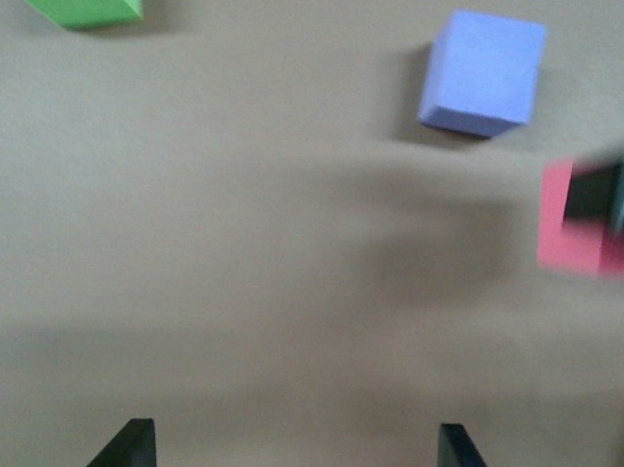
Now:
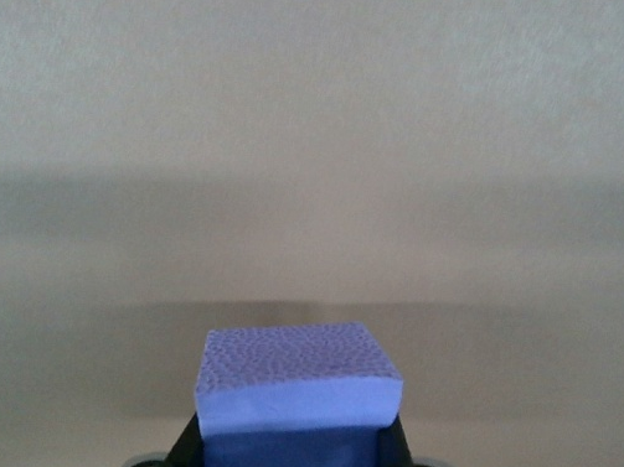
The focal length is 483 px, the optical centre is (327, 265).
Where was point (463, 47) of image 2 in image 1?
[527, 15]
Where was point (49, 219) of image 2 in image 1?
[268, 119]
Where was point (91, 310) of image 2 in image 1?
[287, 181]
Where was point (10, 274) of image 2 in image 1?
[237, 156]
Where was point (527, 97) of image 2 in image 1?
[567, 44]
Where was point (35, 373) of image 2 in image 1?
[241, 229]
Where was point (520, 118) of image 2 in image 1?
[563, 56]
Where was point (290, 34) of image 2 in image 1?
[427, 7]
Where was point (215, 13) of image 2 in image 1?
out of view
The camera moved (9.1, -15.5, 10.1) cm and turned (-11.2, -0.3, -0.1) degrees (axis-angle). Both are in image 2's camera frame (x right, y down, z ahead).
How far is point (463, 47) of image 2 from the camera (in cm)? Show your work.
Match in image 1: (527, 15)
Lens distortion: small
Corrected for the turn = (527, 15) rotated by (11.2, 0.3, 0.1) degrees = (558, -121)
Disparity in y = -121 - 47 = -168 px
Pixels from centre = -121 - 265 = -386 px
Depth = (focal length * move down - pixels from centre * move ahead) / disparity = (483 * (-15.5) - (-386) * 10.1) / (-168) = (-7486.5 - (-3898.6)) / (-168) = -3587.9 / (-168) = 21.4 cm
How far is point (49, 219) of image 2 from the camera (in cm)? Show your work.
Match in image 1: (268, 119)
Lens distortion: small
Corrected for the turn = (268, 119) rotated by (11.2, 0.3, 0.1) degrees = (266, 8)
Disparity in x = 266 - 49 = 217 px
Pixels from centre = 266 - 327 = -61 px
Depth = (focal length * move right - pixels from centre * move ahead) / disparity = (483 * 9.1 - (-61) * 10.1) / 217 = (4395.3 - (-616.1)) / 217 = 5011.4 / 217 = 23.1 cm
